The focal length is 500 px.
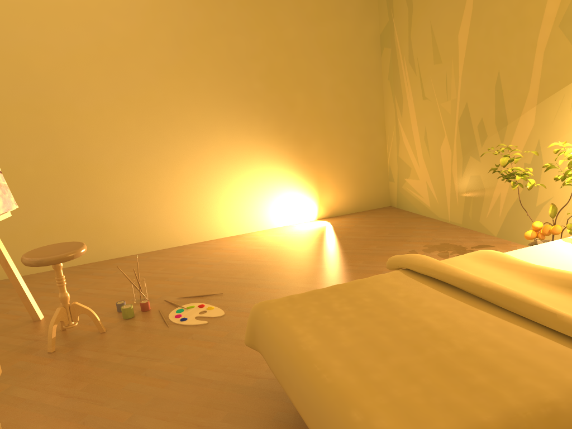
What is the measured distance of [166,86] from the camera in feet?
14.7

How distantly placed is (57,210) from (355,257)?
2.63m

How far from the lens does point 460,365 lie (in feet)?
4.76

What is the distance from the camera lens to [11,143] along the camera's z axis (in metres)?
4.15

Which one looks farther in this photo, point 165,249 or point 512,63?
point 165,249

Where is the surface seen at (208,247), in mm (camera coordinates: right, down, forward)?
(-727, 305, 4624)

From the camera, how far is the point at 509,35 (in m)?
3.51

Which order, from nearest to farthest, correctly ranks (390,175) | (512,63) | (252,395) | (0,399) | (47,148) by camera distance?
1. (252,395)
2. (0,399)
3. (512,63)
4. (47,148)
5. (390,175)

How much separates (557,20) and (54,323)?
3561mm

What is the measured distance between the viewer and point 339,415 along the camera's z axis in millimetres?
1307

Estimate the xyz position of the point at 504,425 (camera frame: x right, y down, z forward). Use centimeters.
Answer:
(53, 51, 119)

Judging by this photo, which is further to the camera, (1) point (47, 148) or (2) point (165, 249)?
(2) point (165, 249)

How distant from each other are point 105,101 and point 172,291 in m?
1.89

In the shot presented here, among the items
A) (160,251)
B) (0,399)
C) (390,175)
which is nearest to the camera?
(0,399)

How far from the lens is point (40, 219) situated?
4326mm

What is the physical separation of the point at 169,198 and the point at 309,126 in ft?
5.13

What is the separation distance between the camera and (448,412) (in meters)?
1.25

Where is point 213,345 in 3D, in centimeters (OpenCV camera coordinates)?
(-39, 71, 267)

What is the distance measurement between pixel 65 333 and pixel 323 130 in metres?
3.11

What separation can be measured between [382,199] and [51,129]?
11.0 ft

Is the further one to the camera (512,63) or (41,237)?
(41,237)

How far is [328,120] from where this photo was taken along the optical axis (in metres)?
5.06

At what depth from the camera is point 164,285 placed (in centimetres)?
370
